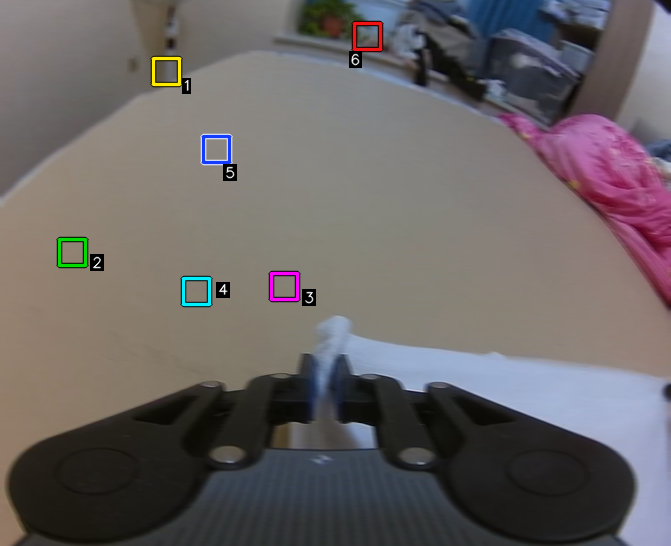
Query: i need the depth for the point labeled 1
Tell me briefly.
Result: Its depth is about 1.371 m.
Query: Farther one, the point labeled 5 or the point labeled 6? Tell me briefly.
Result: I'd go with the point labeled 6.
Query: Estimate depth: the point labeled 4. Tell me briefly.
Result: About 0.233 m from the camera.
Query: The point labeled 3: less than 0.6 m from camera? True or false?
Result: true
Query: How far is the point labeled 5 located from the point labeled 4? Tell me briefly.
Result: Just about 0.246 m.
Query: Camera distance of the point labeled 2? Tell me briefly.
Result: Roughly 0.221 m.
